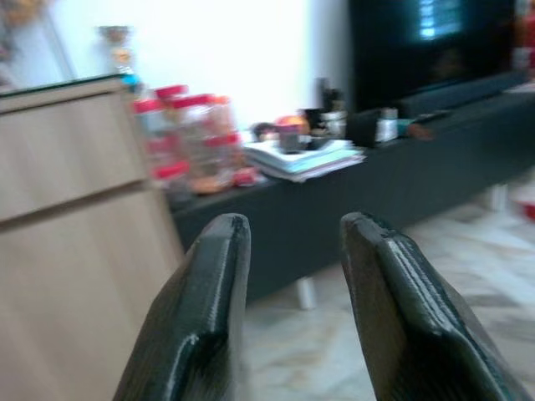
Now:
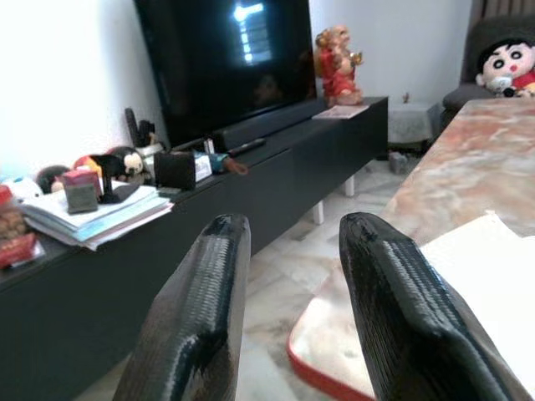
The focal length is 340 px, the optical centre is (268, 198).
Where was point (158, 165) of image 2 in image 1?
[348, 124]
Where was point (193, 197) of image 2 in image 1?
[379, 155]
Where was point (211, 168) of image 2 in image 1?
[397, 131]
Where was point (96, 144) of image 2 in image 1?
[293, 107]
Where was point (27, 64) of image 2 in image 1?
[256, 39]
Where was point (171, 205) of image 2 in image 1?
[362, 157]
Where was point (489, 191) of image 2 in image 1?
out of view
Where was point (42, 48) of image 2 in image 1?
[267, 26]
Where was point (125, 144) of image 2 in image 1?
[315, 109]
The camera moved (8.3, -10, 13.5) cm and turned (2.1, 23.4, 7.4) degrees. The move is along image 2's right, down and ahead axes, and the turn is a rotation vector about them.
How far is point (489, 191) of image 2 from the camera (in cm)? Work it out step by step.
Same point in image 1: out of view, so can't triangulate
Depth by eye ~ 36.1 cm
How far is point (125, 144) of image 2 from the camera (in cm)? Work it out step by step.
Same point in image 1: (315, 109)
Lens distortion: small
With the camera's turn undone = (315, 109) rotated by (-2.1, -23.4, -7.4) degrees = (162, 123)
Shift in x = 162 - 125 = 37 px
Pixels from centre = 162 - 268 = -106 px
Depth = (focal length * move right - pixels from centre * move ahead) / shift = (340 * 8.3 - (-106) * 13.5) / 37 = (2822 - (-1431)) / 37 = 4253 / 37 = 114.9 cm
